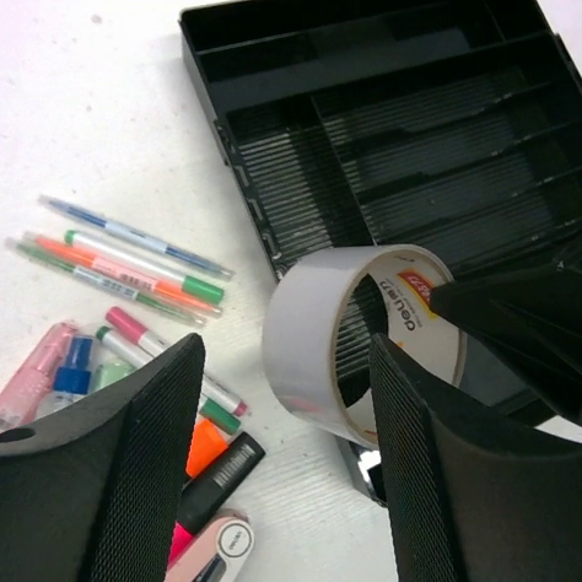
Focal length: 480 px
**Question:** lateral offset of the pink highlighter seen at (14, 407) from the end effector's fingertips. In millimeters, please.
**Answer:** left by 186 millimeters

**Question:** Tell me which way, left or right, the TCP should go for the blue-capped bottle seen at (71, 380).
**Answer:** left

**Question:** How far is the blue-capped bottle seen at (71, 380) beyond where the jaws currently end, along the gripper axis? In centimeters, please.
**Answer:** 8.6 centimeters

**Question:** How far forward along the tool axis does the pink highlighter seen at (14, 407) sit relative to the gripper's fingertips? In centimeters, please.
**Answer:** 7.3 centimeters

